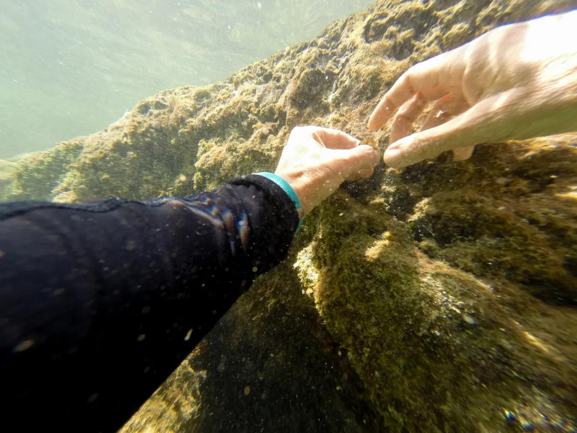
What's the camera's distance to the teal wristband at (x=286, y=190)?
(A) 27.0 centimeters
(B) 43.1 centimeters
(A)
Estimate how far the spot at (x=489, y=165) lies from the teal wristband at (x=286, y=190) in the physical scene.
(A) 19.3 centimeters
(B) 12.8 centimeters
(A)
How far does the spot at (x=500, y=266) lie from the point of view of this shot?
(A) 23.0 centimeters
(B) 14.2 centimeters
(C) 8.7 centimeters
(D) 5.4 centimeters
(A)
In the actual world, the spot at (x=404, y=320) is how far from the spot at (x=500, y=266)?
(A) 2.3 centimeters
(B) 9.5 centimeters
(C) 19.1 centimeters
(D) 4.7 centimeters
(B)
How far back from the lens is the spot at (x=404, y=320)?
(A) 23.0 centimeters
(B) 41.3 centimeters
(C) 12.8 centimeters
(A)
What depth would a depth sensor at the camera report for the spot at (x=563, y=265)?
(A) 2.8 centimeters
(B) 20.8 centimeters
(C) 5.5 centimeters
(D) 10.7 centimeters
(B)
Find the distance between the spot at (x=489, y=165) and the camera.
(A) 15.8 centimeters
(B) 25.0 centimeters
(B)
